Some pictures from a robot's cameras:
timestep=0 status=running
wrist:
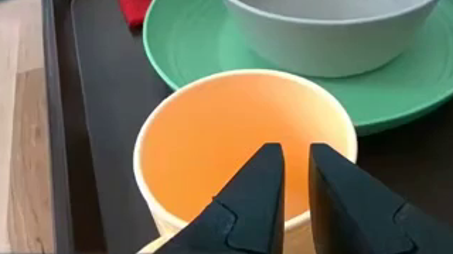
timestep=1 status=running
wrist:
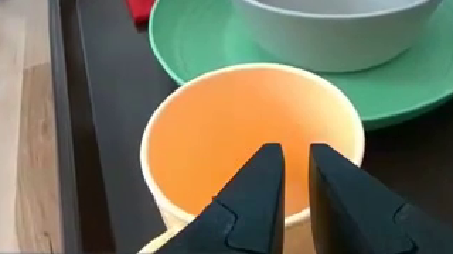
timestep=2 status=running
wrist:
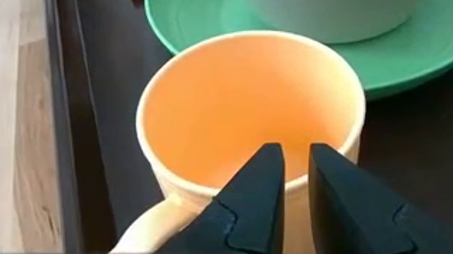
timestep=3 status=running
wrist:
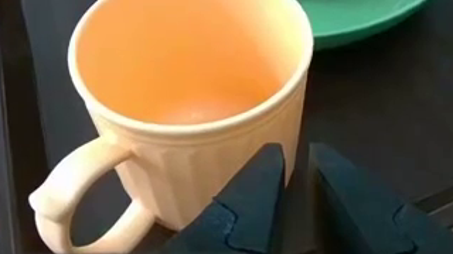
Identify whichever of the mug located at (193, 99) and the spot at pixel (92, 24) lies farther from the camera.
the mug located at (193, 99)
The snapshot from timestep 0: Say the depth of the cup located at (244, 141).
0.229 metres
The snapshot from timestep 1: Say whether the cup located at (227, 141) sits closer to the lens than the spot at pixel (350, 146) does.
no
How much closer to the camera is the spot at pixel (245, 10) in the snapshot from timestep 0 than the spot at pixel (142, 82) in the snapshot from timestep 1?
0.080 metres
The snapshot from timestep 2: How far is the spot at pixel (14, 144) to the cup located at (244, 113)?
0.172 metres
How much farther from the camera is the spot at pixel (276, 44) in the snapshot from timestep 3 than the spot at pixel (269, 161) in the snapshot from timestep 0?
0.097 metres
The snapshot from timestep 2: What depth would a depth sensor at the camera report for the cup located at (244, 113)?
0.225 metres
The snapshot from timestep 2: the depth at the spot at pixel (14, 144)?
0.312 metres
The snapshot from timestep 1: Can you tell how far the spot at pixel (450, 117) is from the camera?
0.290 metres
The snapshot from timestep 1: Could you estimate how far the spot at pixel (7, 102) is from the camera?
0.366 metres
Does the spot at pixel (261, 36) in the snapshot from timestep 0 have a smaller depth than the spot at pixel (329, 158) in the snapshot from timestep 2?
no
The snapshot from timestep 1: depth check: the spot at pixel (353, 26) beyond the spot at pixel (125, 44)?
no
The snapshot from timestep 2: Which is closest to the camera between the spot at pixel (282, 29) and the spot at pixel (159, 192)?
the spot at pixel (159, 192)
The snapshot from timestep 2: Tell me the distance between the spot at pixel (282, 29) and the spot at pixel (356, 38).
0.050 metres
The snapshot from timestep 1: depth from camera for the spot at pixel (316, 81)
0.197 metres
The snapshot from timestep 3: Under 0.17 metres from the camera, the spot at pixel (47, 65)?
no
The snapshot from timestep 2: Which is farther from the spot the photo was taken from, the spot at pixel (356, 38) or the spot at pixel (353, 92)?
the spot at pixel (356, 38)
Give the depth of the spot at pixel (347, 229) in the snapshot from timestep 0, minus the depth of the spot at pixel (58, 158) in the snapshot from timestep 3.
-0.173 metres
